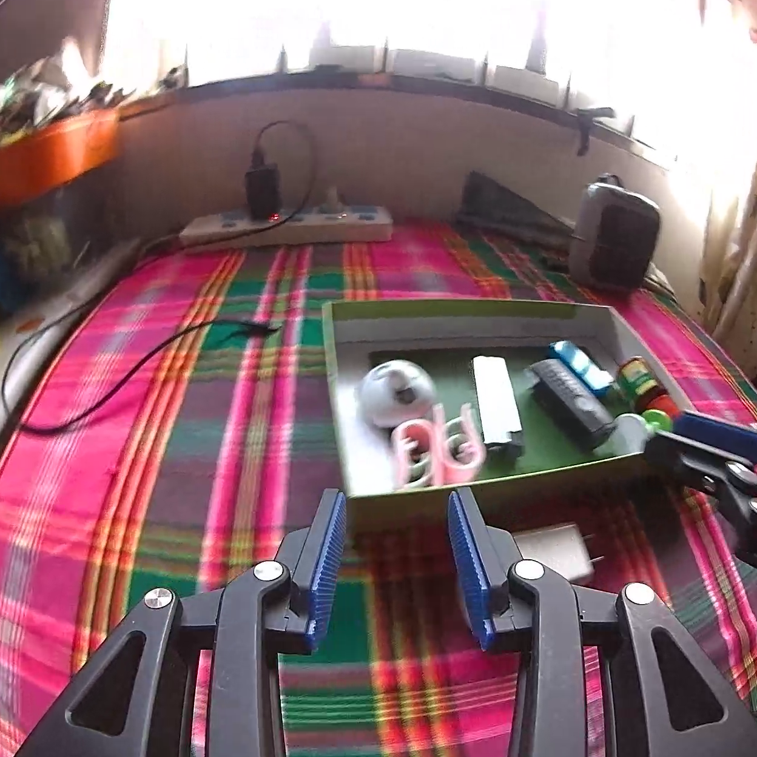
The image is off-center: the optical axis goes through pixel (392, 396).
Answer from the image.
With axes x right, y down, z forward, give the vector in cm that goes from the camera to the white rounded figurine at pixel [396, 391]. (0.1, -0.6, 20.5)
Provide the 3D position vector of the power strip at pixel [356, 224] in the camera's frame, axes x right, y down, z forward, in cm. (-4.4, -21.0, 40.2)
